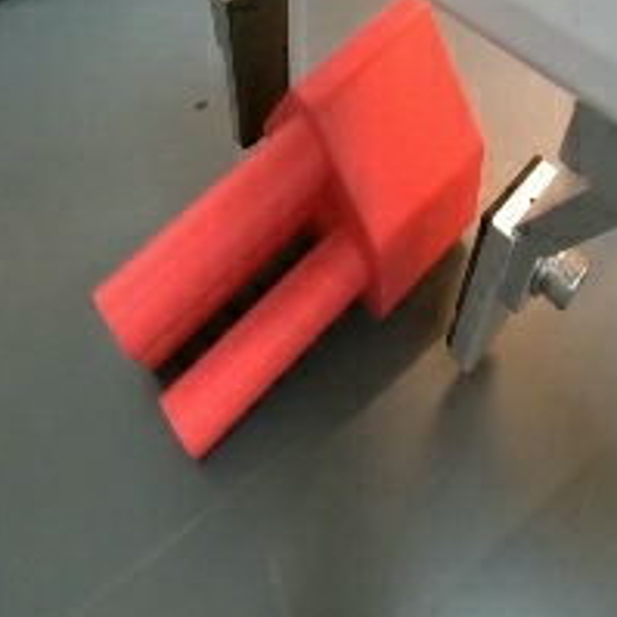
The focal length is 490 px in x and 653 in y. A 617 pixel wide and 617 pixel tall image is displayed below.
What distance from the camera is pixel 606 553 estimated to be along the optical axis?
4.41 inches

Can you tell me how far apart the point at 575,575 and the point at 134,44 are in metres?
0.233

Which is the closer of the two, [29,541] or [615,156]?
[615,156]

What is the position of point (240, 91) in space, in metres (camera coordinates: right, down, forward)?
(-0.020, -0.049, 0.147)

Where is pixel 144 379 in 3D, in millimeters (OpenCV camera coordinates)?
(-49, 16, 146)

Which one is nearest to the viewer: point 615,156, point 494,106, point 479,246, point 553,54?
point 553,54

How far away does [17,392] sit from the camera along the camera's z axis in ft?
0.485

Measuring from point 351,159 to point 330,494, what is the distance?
0.064 meters

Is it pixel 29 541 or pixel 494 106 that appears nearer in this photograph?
pixel 29 541

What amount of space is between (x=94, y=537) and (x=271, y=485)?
0.153 feet

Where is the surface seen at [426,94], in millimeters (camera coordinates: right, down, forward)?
(31, -42, 127)

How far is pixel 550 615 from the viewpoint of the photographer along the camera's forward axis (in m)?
0.107

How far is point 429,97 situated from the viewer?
127 mm

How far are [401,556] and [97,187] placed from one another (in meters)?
0.147

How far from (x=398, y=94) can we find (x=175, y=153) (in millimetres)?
101

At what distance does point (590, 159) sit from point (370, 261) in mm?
58

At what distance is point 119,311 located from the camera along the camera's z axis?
11.0 cm

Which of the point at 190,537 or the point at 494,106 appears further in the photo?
the point at 494,106

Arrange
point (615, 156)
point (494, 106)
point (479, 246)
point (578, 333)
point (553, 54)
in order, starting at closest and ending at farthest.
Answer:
point (553, 54), point (615, 156), point (479, 246), point (578, 333), point (494, 106)

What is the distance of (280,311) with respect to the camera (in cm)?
12.9

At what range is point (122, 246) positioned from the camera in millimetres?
171

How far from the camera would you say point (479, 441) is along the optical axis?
0.127 m

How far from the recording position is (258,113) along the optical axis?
154 millimetres
